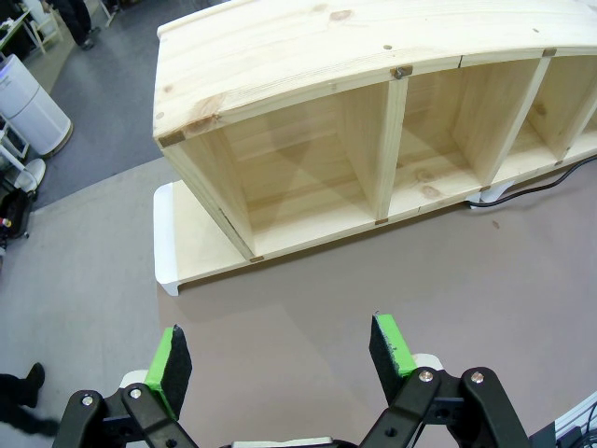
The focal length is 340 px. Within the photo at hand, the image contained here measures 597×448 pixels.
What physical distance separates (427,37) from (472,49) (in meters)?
0.042

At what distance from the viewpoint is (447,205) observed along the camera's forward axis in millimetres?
483

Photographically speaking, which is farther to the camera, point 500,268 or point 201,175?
point 500,268

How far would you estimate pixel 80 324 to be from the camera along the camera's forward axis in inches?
49.79

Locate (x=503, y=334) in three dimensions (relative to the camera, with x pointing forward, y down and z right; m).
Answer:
(0.427, 0.157, 0.322)

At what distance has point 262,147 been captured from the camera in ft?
1.787

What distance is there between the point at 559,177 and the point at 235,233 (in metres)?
0.638

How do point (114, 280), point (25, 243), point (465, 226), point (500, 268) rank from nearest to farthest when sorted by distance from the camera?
point (500, 268)
point (465, 226)
point (114, 280)
point (25, 243)

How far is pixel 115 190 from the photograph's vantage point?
1.560 metres

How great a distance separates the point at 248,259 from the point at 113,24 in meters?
3.436

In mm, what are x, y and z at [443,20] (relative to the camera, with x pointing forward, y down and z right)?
(260, -205, 148)

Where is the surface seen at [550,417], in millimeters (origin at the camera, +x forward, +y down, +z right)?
(350, 288, 401)

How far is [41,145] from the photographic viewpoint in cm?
164.2

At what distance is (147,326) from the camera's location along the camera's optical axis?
1.224 m

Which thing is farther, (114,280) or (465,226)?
(114,280)

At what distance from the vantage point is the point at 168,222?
0.551 metres

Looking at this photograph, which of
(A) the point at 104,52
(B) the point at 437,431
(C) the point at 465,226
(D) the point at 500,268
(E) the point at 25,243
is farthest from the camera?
(A) the point at 104,52

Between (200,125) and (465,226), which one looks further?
(465,226)

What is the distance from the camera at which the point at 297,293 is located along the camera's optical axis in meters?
0.506

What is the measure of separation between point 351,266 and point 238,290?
0.180 meters

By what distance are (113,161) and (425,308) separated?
174.4 cm

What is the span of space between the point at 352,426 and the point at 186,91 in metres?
0.448

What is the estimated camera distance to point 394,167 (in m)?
0.368
